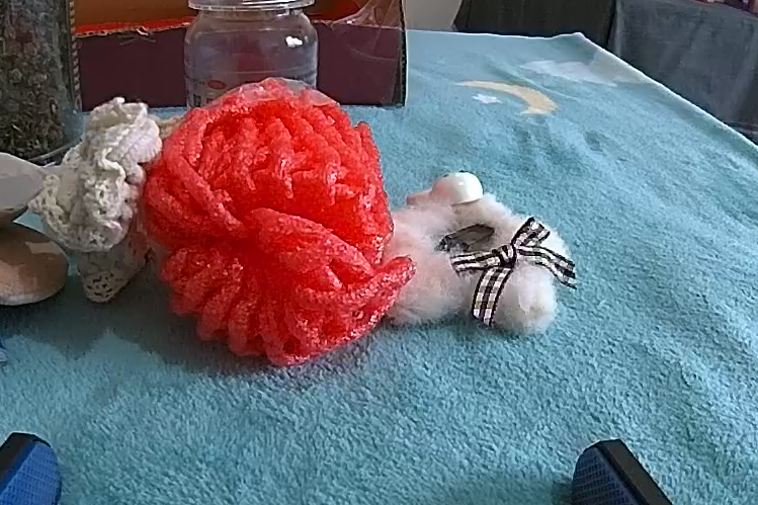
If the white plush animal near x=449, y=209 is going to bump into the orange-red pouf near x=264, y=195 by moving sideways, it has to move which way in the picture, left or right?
Left.
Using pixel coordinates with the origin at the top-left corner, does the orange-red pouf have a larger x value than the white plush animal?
No.
